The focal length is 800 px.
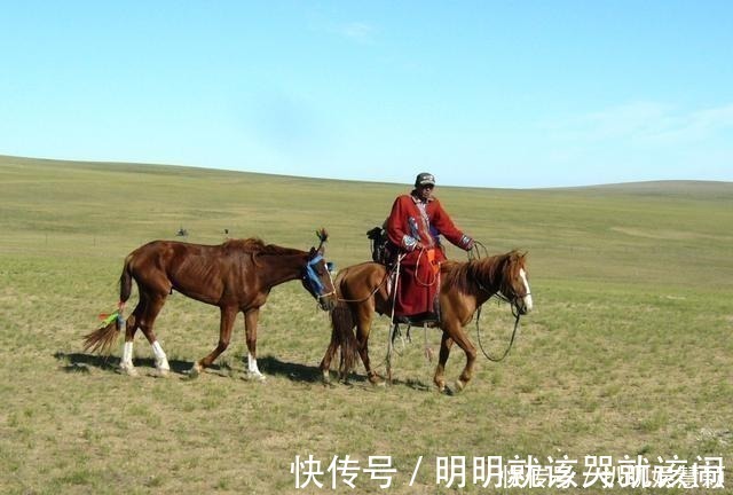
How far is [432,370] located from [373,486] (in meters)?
5.69

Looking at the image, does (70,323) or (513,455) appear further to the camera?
(70,323)

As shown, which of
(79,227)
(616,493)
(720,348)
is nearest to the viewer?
(616,493)

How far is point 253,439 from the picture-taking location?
27.7ft

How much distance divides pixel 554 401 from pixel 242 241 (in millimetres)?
4943

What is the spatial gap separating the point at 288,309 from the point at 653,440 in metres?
11.0

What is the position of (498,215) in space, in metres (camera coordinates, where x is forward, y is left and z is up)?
(77.88, -12.90, 3.07)

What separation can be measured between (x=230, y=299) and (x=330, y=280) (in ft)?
4.79

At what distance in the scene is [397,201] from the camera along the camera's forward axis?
1107 centimetres

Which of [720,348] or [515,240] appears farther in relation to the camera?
[515,240]

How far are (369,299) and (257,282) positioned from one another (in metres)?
1.62

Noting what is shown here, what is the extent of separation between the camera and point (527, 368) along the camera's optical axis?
1309 cm

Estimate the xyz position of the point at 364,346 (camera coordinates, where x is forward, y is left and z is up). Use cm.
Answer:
(1160, 2, -144)

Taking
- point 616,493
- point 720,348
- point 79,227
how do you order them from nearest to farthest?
1. point 616,493
2. point 720,348
3. point 79,227

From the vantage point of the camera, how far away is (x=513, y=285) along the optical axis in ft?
34.6

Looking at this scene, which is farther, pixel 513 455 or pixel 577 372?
pixel 577 372

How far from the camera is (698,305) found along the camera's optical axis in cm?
2239

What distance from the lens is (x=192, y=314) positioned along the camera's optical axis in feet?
57.1

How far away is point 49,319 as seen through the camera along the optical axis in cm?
1598

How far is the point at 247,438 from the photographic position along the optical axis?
8.48 meters

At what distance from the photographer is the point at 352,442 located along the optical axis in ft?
27.7

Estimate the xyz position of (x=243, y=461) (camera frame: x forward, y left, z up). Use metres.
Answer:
(7.68, 1.18, -2.06)

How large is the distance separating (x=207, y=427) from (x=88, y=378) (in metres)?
3.02
